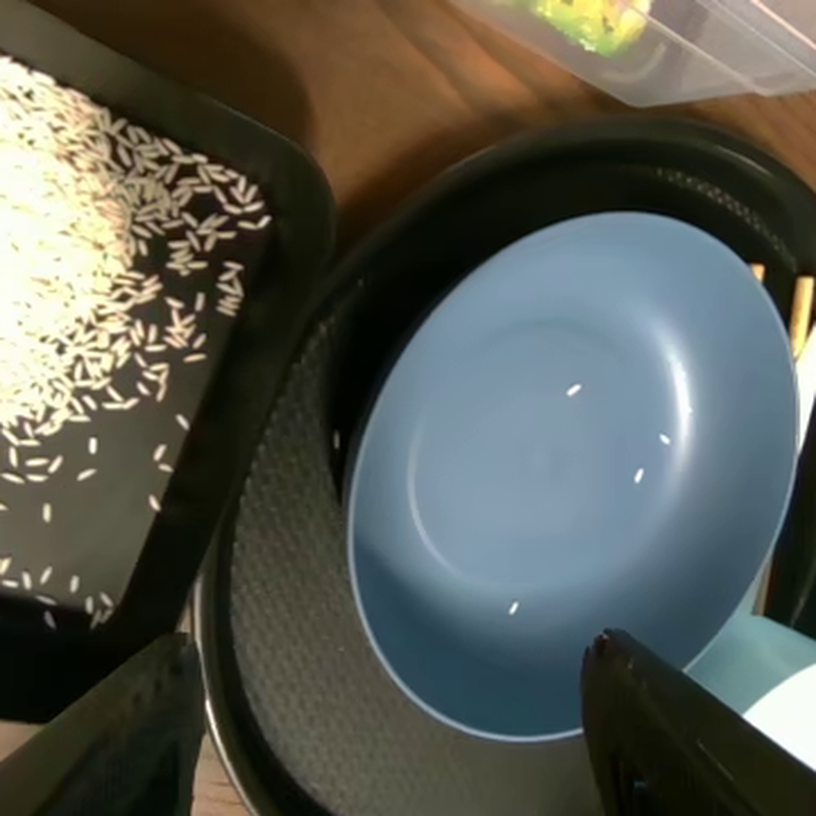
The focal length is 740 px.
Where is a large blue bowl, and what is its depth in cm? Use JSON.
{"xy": [579, 443], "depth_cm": 31.7}
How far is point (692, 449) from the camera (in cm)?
32.8
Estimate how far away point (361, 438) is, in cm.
25.2
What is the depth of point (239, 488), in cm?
25.4
